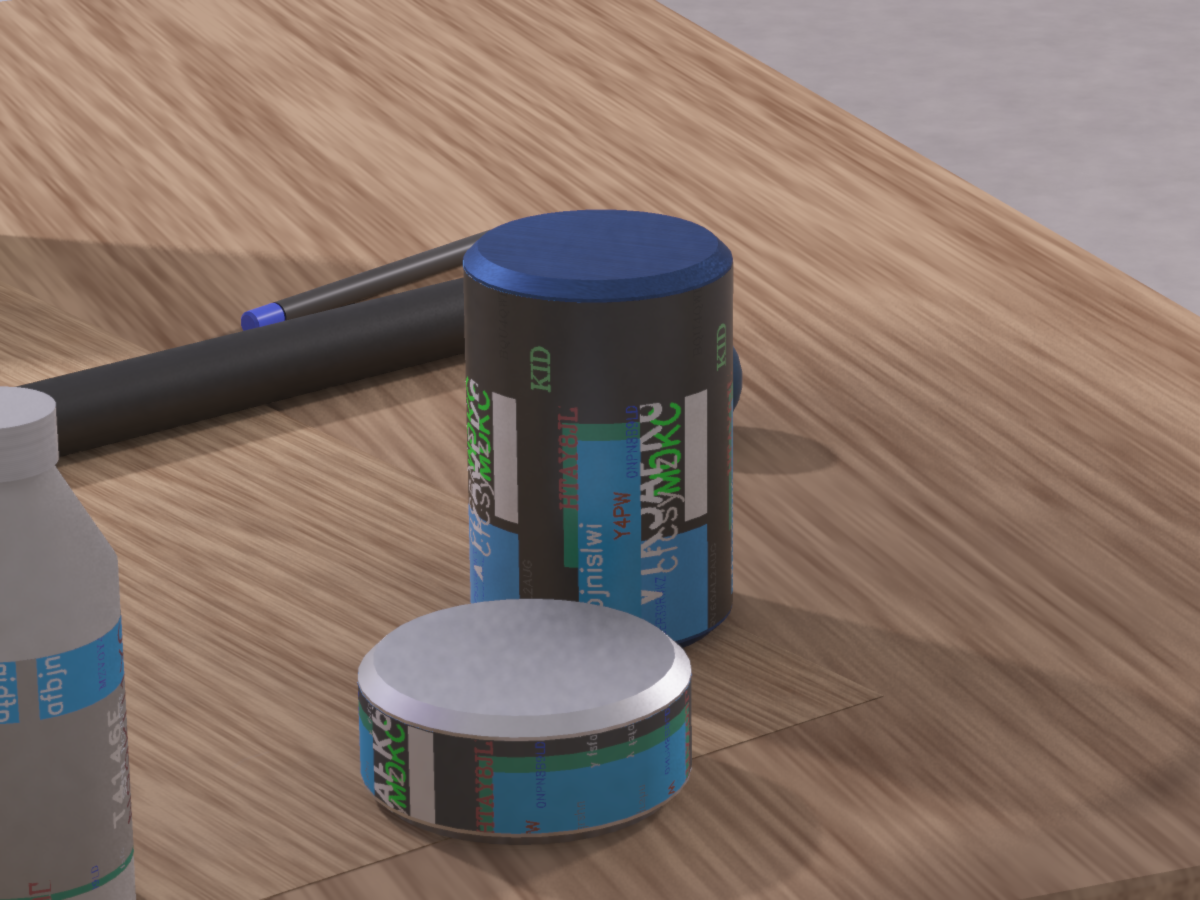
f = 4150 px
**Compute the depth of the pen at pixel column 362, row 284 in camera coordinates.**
That's 144.6cm.

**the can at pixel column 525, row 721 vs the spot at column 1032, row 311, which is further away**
The spot at column 1032, row 311, it's more distant.

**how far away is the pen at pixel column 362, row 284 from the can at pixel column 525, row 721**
That's roughly 45.0cm.

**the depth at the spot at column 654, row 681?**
About 103.9cm.

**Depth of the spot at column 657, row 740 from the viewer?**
Somewhere near 103.6cm.

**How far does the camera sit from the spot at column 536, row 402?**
Depth: 111.6cm.

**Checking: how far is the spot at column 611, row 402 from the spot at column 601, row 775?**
My estimate is 12.7cm.

